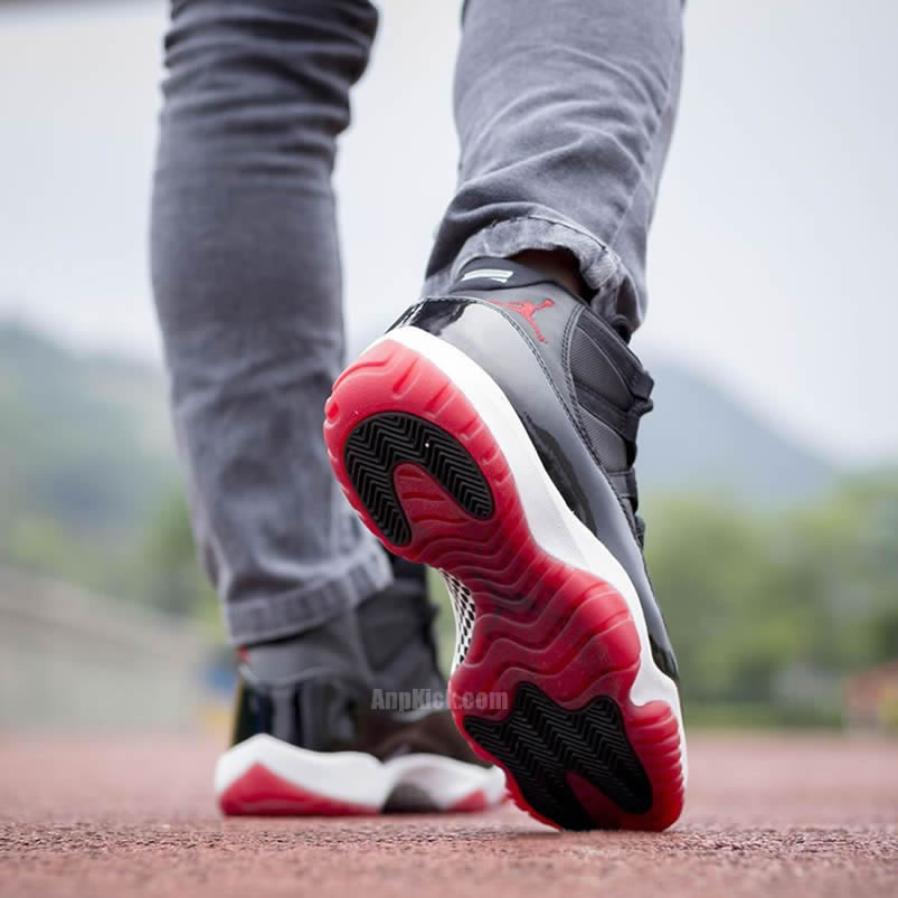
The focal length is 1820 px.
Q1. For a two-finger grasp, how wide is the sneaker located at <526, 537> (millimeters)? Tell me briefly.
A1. The sneaker located at <526, 537> has a width of 124 mm.

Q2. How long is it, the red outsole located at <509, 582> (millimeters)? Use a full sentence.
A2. The physical length of the red outsole located at <509, 582> comes to roughly 278 mm.

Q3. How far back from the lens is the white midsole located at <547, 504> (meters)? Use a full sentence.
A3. The distance from the camera to the white midsole located at <547, 504> is 0.904 m.

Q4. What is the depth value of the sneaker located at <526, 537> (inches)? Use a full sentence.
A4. The distance from the camera to the sneaker located at <526, 537> is 35.2 in.

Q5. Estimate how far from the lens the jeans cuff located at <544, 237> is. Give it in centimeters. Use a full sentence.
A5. Along the camera's viewing axis, the jeans cuff located at <544, 237> is 94.1 cm out.

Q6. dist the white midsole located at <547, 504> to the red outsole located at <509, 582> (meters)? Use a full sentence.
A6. As the crow flies, the white midsole located at <547, 504> to the red outsole located at <509, 582> is 0.043 m.

